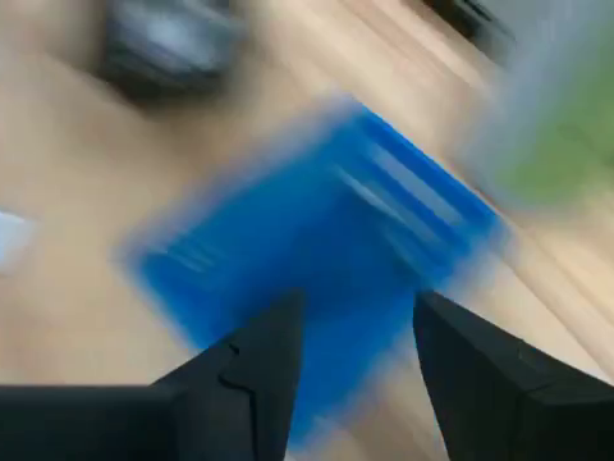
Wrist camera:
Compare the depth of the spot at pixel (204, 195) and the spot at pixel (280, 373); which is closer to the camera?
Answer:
The spot at pixel (280, 373) is closest.
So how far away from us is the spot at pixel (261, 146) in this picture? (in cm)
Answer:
Somewhere near 29.6 cm.
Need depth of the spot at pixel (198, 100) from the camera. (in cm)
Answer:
The depth is 30.4 cm.
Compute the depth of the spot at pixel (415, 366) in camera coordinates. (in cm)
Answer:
22.8 cm from the camera.
